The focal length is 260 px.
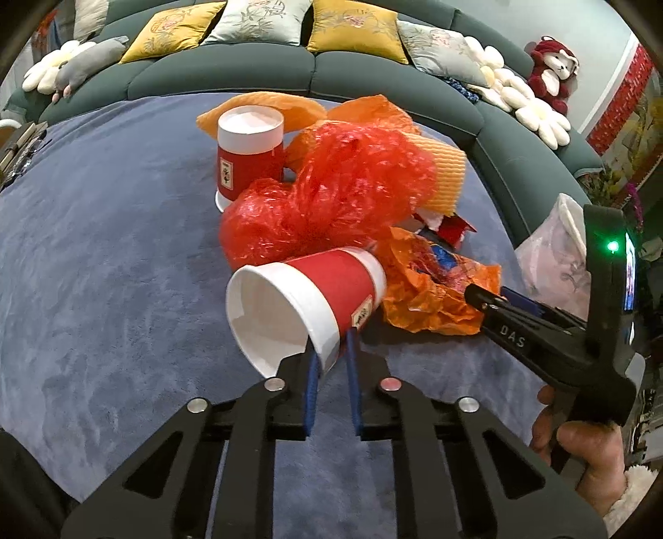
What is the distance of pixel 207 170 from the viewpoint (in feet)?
0.794

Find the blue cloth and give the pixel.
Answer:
[104, 249]

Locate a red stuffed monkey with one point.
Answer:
[553,71]

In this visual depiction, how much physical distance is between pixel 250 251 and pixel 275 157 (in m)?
0.077

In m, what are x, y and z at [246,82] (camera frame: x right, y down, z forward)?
(-0.282, -0.610, 0.636)

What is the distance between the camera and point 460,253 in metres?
0.255

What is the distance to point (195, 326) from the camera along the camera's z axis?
0.535ft

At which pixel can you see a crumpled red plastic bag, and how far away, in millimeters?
[332, 195], 154 millimeters

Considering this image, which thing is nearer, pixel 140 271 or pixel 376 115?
pixel 140 271

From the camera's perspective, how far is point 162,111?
11.59 inches

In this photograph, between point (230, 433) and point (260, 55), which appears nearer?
point (230, 433)

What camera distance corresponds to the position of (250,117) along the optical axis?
16.3cm

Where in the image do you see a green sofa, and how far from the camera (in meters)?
(232,71), 0.606 meters

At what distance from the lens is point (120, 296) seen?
0.156 meters

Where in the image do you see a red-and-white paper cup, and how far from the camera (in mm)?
[307,307], 106 mm

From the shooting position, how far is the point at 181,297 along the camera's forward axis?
0.171 meters

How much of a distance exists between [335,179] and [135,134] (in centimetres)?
34.8

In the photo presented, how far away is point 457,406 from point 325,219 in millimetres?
128

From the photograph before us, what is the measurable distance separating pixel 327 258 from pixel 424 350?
11.7cm

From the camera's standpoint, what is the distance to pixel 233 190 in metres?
0.193

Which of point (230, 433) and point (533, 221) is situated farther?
point (533, 221)

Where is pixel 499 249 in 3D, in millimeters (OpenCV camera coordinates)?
(214, -25, 278)
